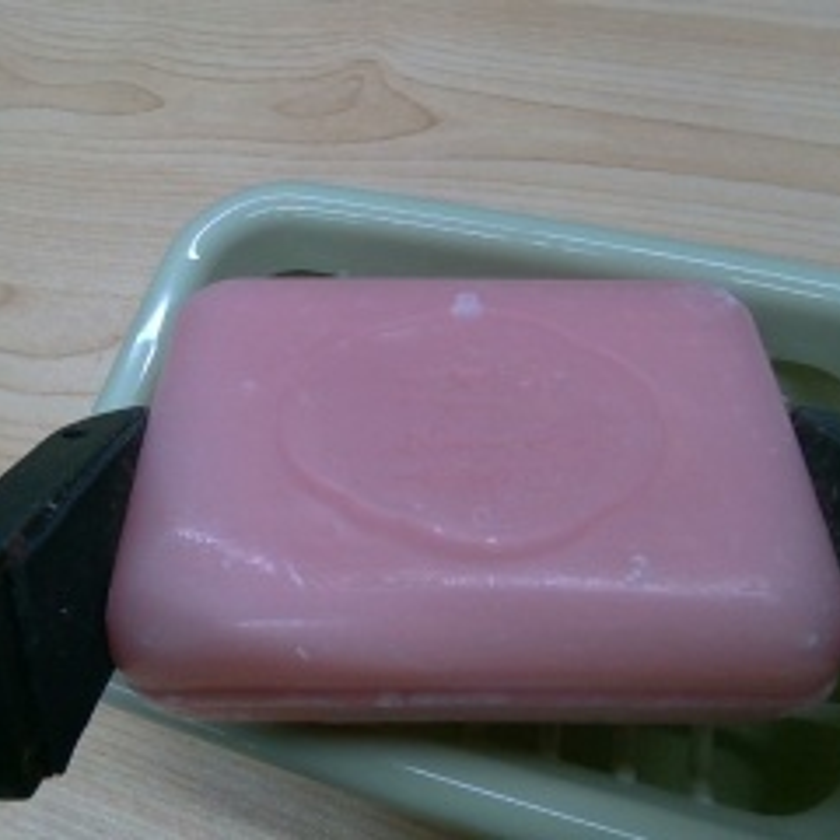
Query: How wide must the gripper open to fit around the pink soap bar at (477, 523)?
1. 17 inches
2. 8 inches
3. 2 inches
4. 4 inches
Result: 3.
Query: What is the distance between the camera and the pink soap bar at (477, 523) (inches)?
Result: 3 inches.
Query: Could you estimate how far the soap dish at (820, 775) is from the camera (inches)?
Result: 4 inches.
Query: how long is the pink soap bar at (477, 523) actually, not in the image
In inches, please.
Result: 3 inches.
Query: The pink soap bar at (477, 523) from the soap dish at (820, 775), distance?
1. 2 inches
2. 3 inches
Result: 2.
